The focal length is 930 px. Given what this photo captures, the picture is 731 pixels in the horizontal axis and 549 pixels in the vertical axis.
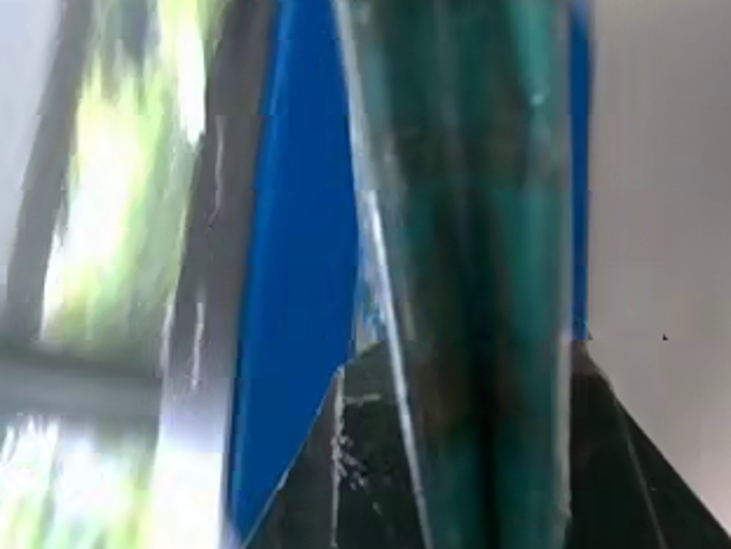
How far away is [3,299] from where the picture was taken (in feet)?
2.734

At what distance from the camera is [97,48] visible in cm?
80.8

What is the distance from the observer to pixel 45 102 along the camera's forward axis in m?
0.825

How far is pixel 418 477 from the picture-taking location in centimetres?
6.2

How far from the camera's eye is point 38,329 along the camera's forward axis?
845mm

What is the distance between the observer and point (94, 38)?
0.804 metres

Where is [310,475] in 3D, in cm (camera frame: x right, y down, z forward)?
(-0.4, 1.5, 7.0)

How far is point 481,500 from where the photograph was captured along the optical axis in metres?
0.061

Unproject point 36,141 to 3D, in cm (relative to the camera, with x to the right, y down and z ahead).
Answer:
(-29.3, -11.8, 82.5)

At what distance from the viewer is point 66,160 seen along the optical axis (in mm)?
835

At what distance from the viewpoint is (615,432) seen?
0.074m
